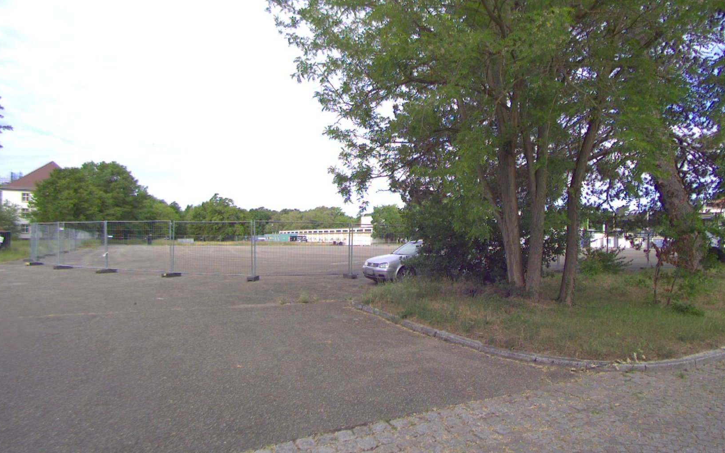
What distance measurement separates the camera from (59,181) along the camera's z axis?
218ft

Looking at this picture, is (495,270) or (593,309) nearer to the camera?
(593,309)

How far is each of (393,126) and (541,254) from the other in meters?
5.45

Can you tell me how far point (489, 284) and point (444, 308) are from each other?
2181 millimetres

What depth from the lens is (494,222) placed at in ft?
31.8

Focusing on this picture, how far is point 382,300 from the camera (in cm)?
927

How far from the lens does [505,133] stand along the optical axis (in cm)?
816

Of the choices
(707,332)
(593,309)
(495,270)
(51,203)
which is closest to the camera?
(707,332)

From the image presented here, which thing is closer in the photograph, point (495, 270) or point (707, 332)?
point (707, 332)

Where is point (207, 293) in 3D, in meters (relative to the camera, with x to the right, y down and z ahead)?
(-3.97, 1.64, 11.36)

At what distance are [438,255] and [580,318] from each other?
17.5ft

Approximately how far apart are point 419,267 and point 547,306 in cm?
374

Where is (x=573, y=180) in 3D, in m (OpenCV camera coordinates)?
(4.44, -0.94, 9.10)

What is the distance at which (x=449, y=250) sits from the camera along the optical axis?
1178 centimetres

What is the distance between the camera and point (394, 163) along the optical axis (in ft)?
40.3

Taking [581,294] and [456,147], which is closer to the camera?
[456,147]

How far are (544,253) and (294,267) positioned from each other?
38.0ft

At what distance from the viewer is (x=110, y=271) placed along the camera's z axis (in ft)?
54.0

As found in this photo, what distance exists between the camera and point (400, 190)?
17.7m

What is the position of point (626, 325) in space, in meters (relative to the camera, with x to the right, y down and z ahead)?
(4.15, 1.49, 6.74)

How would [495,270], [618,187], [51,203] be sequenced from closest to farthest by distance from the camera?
[618,187] → [495,270] → [51,203]

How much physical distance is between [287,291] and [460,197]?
21.0 ft

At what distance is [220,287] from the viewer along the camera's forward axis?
40.6 ft
